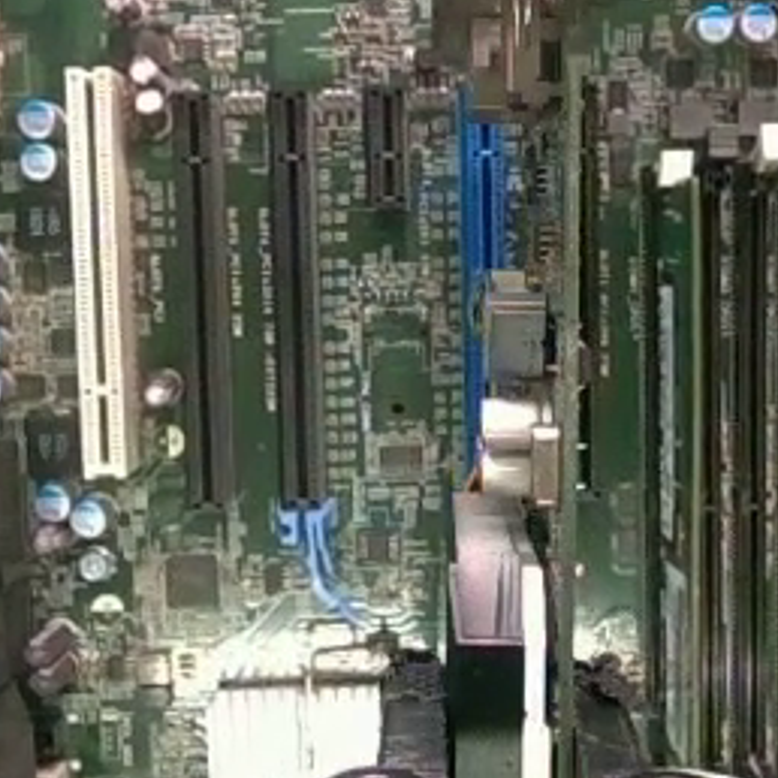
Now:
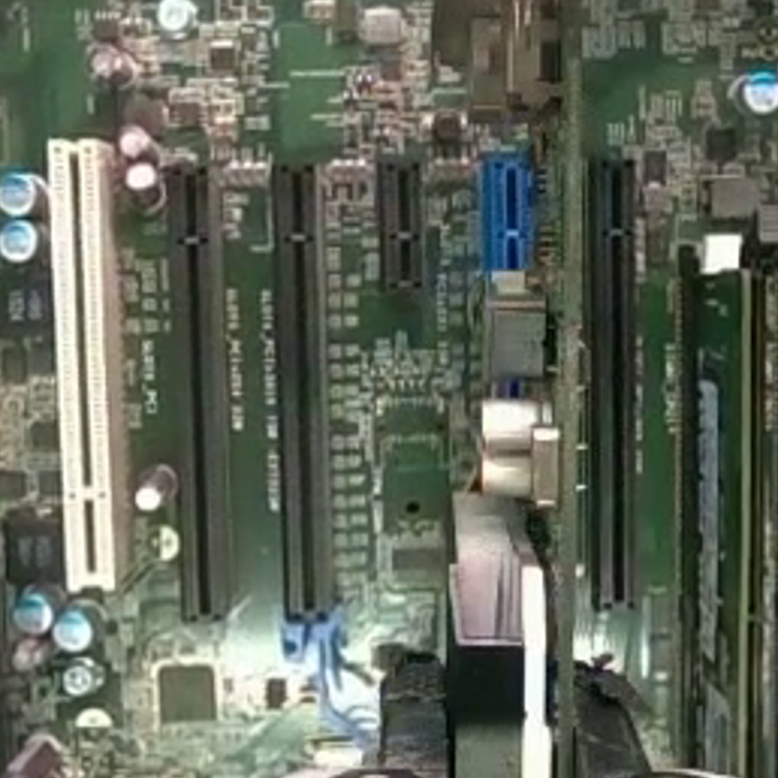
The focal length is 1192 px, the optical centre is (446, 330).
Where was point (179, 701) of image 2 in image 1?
[185, 586]
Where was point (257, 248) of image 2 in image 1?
[255, 170]
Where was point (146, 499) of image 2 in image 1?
[154, 397]
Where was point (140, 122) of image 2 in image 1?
[148, 54]
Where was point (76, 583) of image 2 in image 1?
[92, 472]
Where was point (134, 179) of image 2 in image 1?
[143, 104]
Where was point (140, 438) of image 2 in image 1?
[148, 344]
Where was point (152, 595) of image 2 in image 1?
[160, 486]
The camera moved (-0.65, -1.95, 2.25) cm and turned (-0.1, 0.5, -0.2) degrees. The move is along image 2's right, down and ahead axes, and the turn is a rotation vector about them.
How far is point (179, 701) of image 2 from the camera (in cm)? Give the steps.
Same point in image 1: (185, 586)
Lens distortion: small
With the camera's turn undone = (185, 586) rotated by (0.1, -0.5, 0.2) degrees = (173, 583)
Shift in y = 583 − 701 = -118 px
Pixels from centre = 583 − 330 = 253 px
Depth = (focal length × move down − pixels from centre × move ahead) / shift = (1192 × (-1.95) − 253 × 2.25) / (-118) = (-2324.4 − 569.25) / (-118) = -2893.65 / (-118) = 24.5 cm
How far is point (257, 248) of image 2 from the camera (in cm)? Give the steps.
Same point in image 1: (255, 170)
Lens distortion: small
With the camera's turn undone = (255, 170) rotated by (0.1, -0.5, 0.2) degrees = (245, 167)
Shift in y = 167 − 248 = -81 px
Pixels from centre = 167 − 330 = -163 px
Depth = (focal length × move down − pixels from centre × move ahead) / shift = (1192 × (-1.95) − (-163) × 2.25) / (-81) = (-2324.4 − (-366.75)) / (-81) = -1957.65 / (-81) = 24.2 cm
